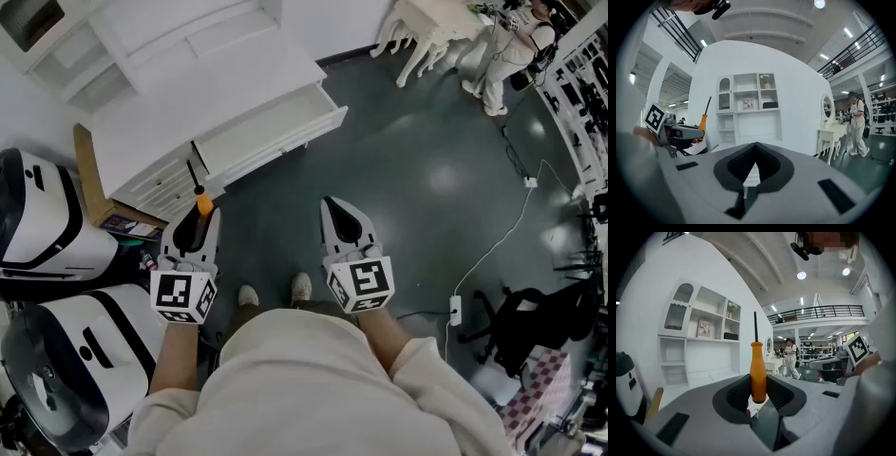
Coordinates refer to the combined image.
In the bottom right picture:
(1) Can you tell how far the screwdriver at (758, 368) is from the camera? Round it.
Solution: 10 cm
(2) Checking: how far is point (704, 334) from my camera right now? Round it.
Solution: 70 cm
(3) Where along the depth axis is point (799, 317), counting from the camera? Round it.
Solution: 379 cm
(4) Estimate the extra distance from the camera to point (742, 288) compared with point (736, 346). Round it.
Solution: 32 cm
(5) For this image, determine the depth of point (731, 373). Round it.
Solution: 93 cm
